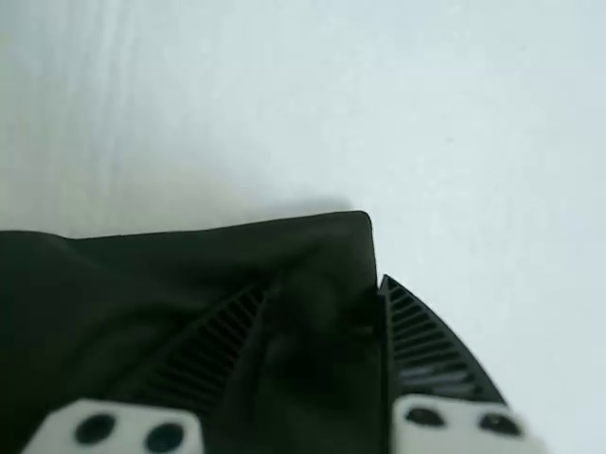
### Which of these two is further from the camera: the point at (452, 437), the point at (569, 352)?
the point at (569, 352)

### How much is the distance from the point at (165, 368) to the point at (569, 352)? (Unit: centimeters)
14.0 cm

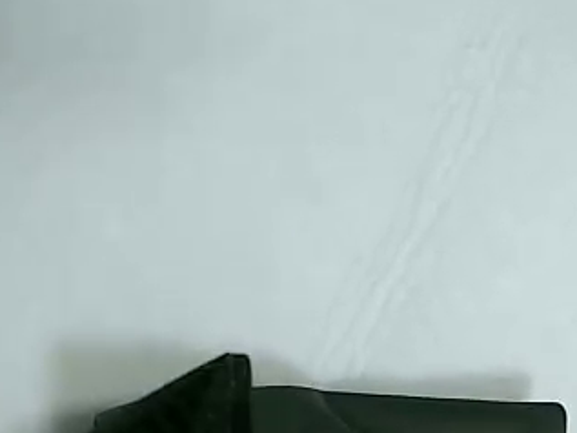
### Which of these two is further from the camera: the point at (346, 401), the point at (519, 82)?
the point at (519, 82)

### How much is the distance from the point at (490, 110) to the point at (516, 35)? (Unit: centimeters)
2.9 cm

